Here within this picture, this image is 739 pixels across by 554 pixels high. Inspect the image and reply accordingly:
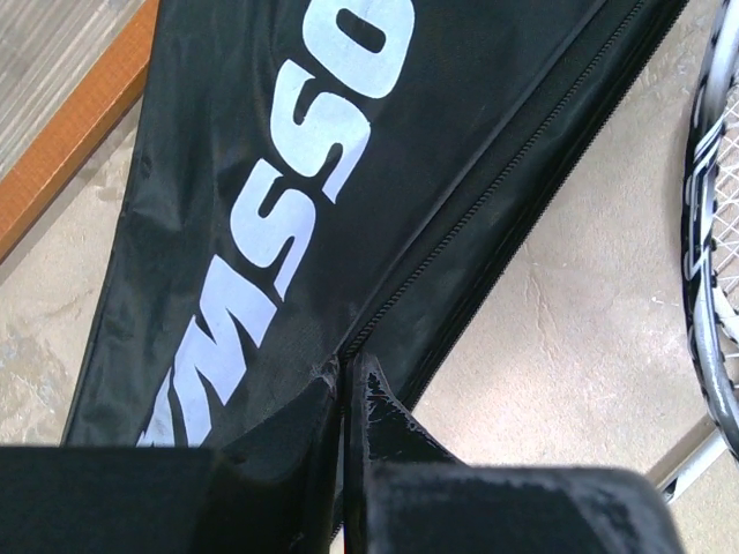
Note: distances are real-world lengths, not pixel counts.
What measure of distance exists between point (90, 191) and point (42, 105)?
1.96 inches

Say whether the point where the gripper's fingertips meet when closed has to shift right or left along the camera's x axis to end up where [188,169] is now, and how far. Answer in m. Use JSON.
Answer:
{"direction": "left", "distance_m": 0.078}

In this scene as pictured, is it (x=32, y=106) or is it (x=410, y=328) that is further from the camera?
(x=32, y=106)

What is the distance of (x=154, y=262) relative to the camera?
0.24 m

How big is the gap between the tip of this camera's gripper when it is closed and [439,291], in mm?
43

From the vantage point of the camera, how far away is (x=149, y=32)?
0.22 m

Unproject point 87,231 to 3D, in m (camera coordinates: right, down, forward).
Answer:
(-0.148, -0.024, 0.263)

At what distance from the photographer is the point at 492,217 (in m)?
0.17

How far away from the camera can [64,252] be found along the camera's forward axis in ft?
0.88

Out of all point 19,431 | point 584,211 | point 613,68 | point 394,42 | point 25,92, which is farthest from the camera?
point 19,431

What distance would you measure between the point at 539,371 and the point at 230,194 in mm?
159

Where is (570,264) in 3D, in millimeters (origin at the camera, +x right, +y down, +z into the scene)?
(90, -5, 218)

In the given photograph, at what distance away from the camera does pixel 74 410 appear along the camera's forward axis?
10.68 inches

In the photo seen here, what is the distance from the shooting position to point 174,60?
220mm

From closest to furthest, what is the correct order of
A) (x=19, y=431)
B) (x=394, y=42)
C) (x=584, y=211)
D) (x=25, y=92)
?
(x=394, y=42) → (x=584, y=211) → (x=25, y=92) → (x=19, y=431)

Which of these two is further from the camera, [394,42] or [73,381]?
[73,381]

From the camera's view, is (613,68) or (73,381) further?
(73,381)

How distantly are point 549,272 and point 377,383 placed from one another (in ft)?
0.43

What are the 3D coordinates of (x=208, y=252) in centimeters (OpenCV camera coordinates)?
(-7.3, -1.1, 22.6)

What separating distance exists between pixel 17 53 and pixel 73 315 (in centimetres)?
13.8

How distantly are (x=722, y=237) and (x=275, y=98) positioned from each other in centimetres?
19.5

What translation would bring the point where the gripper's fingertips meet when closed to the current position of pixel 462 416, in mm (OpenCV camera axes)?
(48, 40, 85)

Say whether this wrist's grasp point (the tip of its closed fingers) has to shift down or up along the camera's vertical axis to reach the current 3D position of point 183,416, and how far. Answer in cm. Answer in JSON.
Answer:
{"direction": "down", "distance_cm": 4.1}

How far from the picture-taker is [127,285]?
0.822 feet

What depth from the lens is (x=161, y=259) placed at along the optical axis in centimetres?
24.0

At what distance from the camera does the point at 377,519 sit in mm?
31

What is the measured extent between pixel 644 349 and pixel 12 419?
13.22 inches
